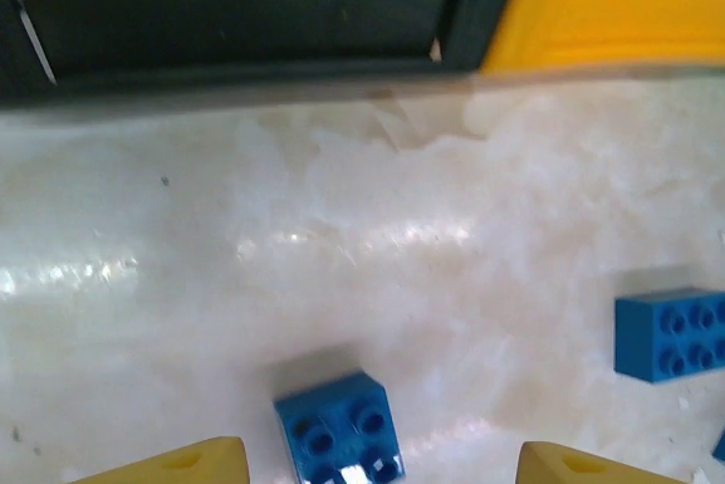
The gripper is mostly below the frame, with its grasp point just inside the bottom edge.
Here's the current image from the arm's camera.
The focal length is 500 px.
Q: What's the planar correction from the current tool axis to the black bin @ column 236, row 29?
A) 0.032 metres to the left / 0.075 metres up B) 0.032 metres to the right / 0.075 metres down C) 0.032 metres to the right / 0.075 metres up D) 0.032 metres to the left / 0.075 metres down
A: A
Q: How far left or right of the fingertips is the blue two-by-two brick?
A: 0.012 metres to the left.
Q: Approach-axis distance from fingertips to the black bin @ column 236, row 29, please.
A) 0.051 metres B) 0.100 metres C) 0.014 metres D) 0.026 metres
A: A
Q: fingertips to the orange-yellow bin @ column 626, row 23, full move in tool frame pls
A) 0.072 metres to the left / 0.078 metres up / 0.095 metres forward B) 0.072 metres to the right / 0.078 metres up / 0.095 metres forward C) 0.072 metres to the left / 0.078 metres down / 0.095 metres forward D) 0.072 metres to the right / 0.078 metres down / 0.095 metres forward
A: B
